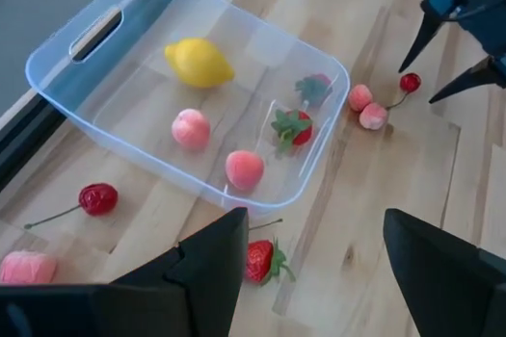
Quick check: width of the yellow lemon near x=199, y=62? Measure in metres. I'd put it at 0.045 metres.
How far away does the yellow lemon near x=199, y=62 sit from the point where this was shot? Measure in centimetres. The depth is 27.3 centimetres.
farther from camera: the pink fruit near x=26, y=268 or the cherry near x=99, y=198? The cherry is deeper.
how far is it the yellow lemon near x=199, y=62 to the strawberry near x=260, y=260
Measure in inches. Roughly 6.9 inches in a straight line.
